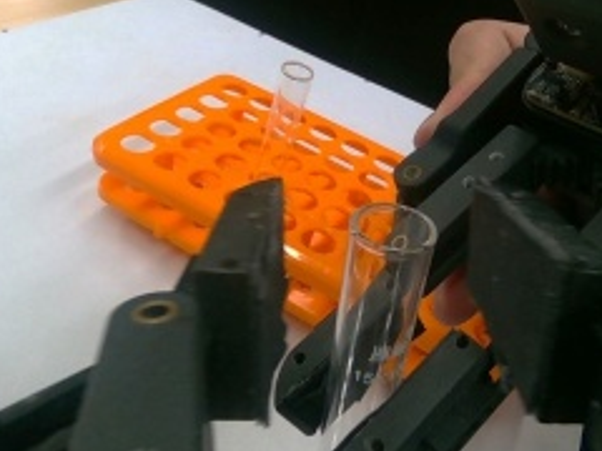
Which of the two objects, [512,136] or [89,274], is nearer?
[512,136]

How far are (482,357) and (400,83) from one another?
108.5 centimetres

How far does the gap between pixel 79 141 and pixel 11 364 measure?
0.553ft

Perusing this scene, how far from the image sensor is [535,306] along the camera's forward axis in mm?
75

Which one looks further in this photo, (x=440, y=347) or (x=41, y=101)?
(x=41, y=101)

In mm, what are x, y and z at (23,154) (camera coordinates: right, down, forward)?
(-170, -44, 337)

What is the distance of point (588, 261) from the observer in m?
0.069

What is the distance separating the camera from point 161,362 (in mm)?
62

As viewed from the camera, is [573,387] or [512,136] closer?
[573,387]

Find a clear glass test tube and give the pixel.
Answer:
(369, 316)

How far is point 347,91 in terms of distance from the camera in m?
0.486

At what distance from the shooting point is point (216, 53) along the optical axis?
1.610ft

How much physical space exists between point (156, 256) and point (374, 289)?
221 mm

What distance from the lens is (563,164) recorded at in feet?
0.428

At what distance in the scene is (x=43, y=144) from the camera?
1.139 feet

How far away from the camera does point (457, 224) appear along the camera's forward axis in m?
0.129

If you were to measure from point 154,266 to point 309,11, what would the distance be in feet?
3.347

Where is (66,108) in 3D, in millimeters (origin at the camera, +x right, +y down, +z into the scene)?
(-163, -81, 382)
